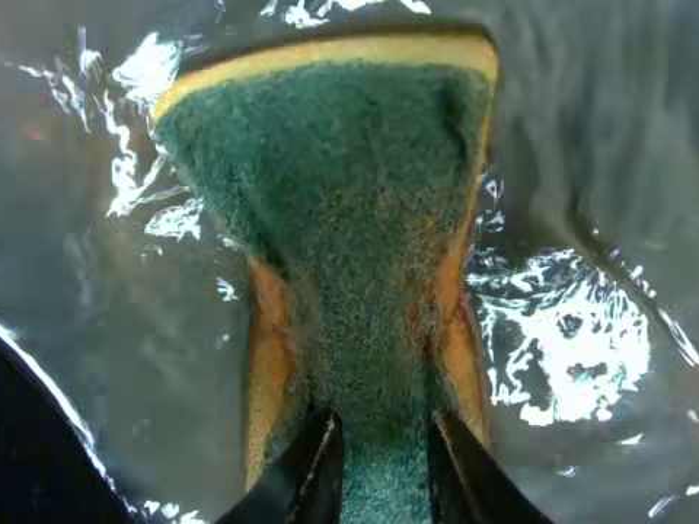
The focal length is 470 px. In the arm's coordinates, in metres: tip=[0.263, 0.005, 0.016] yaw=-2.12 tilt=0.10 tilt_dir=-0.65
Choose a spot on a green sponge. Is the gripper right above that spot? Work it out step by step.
Green sponge: pixel (325, 144)
Where the gripper would land: (383, 433)
Error right in the picture ≈ -0.011 m
Error up in the picture ≈ 0.055 m
Picture right, in the arm's axes = (cos(yaw), sin(yaw)) = (cos(-2.12), sin(-2.12)) = (-0.522, -0.853)
Picture up, in the arm's axes = (-sin(yaw), cos(yaw)) = (0.853, -0.522)
Move = error right · picture right + error up · picture up = -0.011 · (-0.522, -0.853) + 0.055 · (0.853, -0.522) = (0.053, -0.019) m
Target = tip + move = (0.263, 0.005) + (0.053, -0.019) = (0.316, -0.014) m
Length of the move = √(0.053² + (-0.019)²) = 0.056 m
Lined up (within 0.02 m)? 0.056 ≥ 0.02, so no
